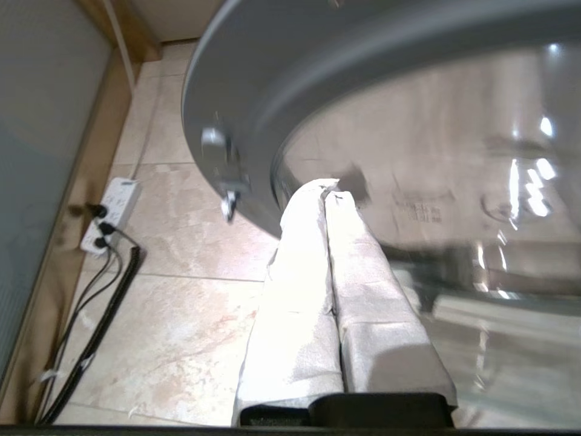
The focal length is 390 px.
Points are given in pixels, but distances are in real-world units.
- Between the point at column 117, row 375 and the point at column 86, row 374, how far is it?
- about 10.0 cm
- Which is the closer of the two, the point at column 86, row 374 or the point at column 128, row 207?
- the point at column 86, row 374
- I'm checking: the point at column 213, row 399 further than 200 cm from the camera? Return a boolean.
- false
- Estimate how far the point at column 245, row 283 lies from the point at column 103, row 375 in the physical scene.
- about 44.9 cm
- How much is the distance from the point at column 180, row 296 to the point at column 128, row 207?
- about 36.0 cm
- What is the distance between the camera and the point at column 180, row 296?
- about 103.3 cm
